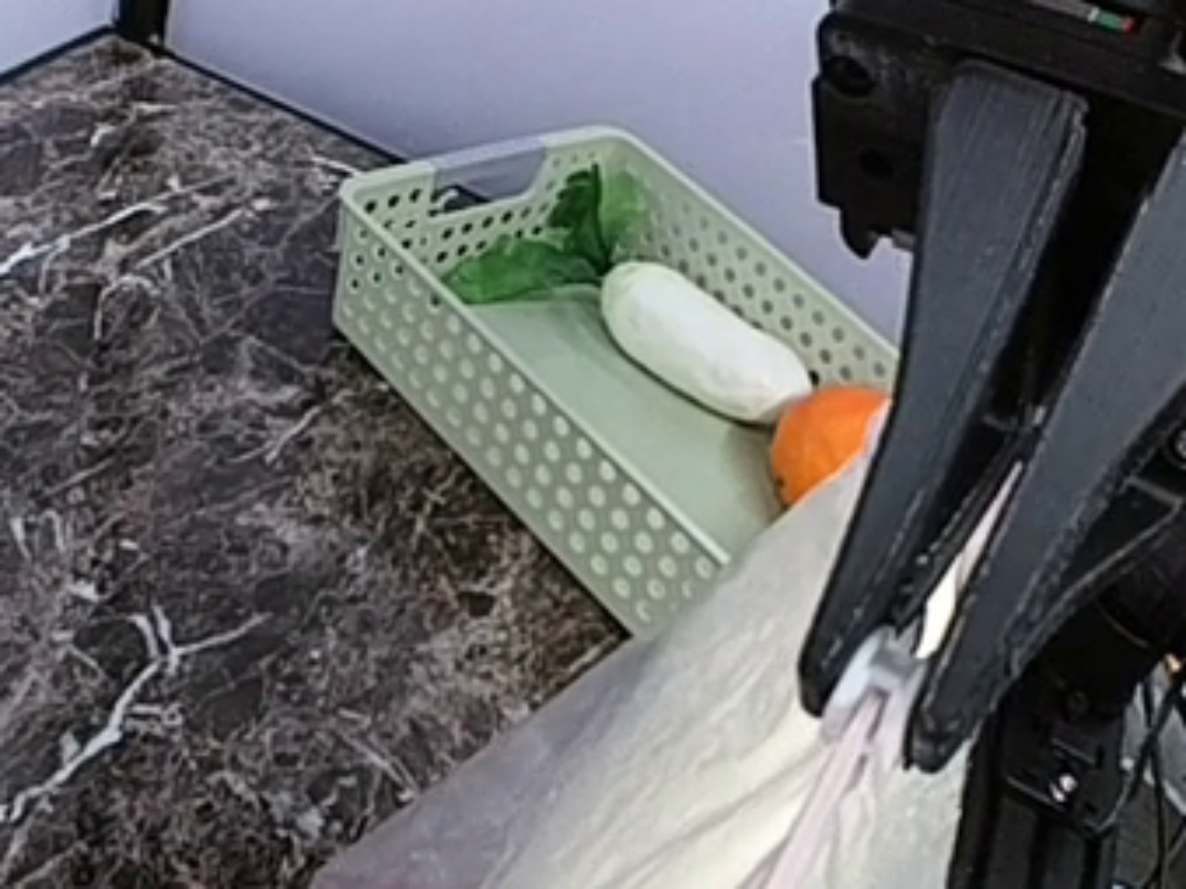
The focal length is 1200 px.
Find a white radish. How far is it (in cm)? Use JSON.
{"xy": [669, 327], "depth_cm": 63.8}
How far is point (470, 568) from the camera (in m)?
0.54
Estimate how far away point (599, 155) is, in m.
0.68
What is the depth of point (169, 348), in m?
0.57
